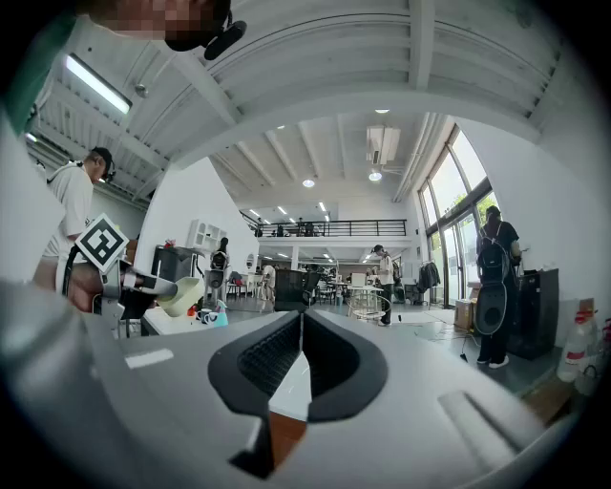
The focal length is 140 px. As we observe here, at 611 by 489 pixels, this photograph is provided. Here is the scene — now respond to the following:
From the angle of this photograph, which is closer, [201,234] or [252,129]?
[252,129]

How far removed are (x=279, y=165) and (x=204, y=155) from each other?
516.5 cm

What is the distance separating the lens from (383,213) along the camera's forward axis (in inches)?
225.78

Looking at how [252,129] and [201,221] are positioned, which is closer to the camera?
[252,129]

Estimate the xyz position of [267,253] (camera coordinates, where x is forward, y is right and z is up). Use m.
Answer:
(7.501, -1.857, -0.750)

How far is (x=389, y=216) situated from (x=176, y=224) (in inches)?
280.69

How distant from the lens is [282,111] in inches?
41.19

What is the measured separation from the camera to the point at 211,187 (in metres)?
3.204

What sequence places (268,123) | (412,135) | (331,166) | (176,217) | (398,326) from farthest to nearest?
(331,166), (412,135), (176,217), (398,326), (268,123)

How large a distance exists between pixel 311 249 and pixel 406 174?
5.092m

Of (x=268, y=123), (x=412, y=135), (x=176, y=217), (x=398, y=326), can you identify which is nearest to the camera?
(x=268, y=123)

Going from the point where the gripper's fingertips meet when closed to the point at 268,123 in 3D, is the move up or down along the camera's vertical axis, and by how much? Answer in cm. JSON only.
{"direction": "up", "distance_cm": 118.9}

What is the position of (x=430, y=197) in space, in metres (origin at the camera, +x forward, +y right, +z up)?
(3.964, 4.453, 1.478)

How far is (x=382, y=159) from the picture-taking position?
4173mm

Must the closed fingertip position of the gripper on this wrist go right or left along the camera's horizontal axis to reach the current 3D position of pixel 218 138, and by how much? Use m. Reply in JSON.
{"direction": "left", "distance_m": 0.952}

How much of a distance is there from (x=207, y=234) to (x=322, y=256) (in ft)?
17.639

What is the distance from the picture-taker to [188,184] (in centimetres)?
256.4

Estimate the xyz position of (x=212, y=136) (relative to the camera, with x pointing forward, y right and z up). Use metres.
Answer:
(1.296, -1.048, 1.201)

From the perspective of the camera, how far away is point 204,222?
2.908 metres

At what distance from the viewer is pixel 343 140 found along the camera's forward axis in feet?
14.763

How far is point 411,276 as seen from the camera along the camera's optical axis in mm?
4512

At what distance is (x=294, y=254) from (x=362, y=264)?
11.895ft

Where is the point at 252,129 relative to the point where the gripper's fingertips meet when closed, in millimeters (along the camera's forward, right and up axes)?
(1124, -511, 1190)

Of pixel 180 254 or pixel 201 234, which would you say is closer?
pixel 180 254

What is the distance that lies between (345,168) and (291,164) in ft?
7.900

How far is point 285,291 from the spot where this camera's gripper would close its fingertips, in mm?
2199

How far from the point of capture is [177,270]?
5.012 ft
